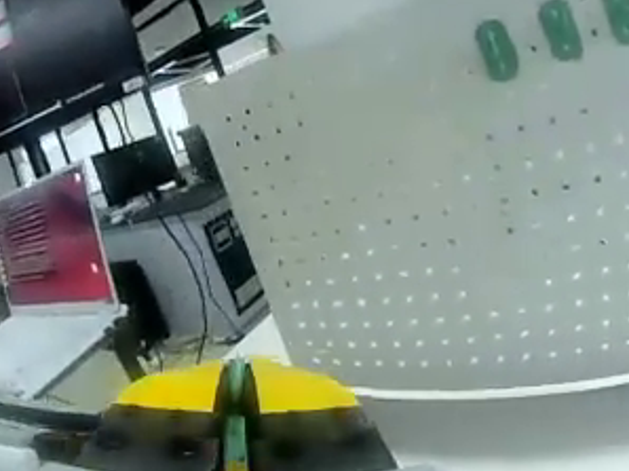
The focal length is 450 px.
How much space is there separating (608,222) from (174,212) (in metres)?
2.423

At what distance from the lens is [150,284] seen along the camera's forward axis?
2.639 metres

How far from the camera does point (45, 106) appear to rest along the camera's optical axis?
0.536 metres

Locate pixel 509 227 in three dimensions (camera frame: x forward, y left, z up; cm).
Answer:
(33.8, -15.8, 0.1)

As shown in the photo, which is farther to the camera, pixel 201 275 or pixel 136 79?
pixel 201 275

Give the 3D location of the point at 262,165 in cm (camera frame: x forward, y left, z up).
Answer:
(42.5, 4.9, 6.7)

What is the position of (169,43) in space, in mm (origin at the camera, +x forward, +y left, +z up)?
(4115, 1460, 1965)

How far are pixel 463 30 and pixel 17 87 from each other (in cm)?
59.7

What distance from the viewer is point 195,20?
12.645ft

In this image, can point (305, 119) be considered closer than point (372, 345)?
Yes

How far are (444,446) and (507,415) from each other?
67 millimetres

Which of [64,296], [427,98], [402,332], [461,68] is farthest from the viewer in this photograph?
[64,296]

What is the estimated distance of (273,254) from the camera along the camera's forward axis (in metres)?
0.467

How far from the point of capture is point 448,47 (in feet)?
0.985

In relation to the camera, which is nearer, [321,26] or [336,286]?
[336,286]

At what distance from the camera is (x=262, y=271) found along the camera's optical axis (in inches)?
19.15

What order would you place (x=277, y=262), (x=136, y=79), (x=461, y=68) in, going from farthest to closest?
(x=136, y=79), (x=277, y=262), (x=461, y=68)

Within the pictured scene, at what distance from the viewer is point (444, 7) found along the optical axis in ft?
0.942

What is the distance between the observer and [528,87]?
28.6 centimetres

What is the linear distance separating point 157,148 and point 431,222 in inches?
114.53

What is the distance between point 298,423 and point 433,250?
0.314m

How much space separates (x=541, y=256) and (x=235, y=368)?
0.304 metres

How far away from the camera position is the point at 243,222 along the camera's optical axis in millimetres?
469
